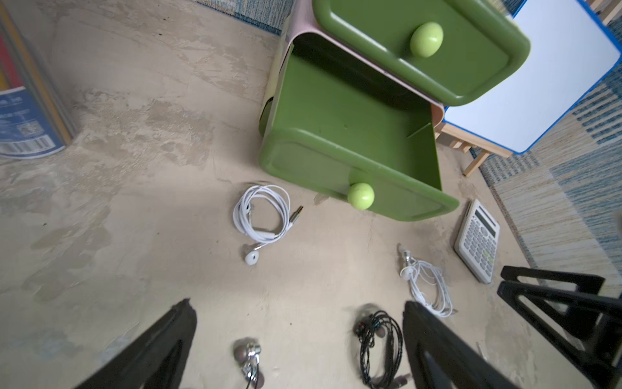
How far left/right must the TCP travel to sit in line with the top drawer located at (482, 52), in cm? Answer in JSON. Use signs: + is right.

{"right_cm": 15.0}

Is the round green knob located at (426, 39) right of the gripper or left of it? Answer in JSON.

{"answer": "right"}

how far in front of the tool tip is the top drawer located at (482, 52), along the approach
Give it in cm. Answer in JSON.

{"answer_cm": 14.4}

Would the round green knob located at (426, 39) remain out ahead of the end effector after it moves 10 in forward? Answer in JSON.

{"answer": false}

